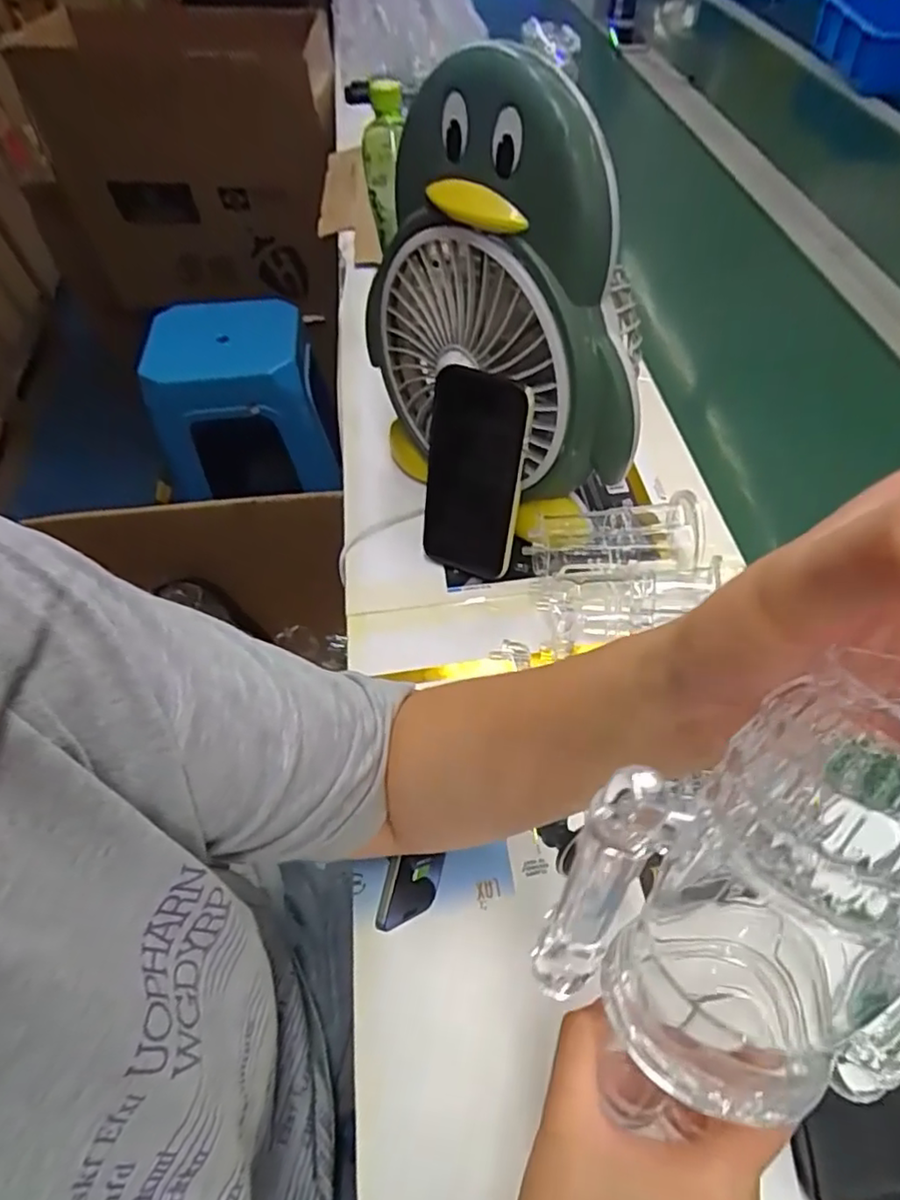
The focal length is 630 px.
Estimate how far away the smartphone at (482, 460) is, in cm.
48.7
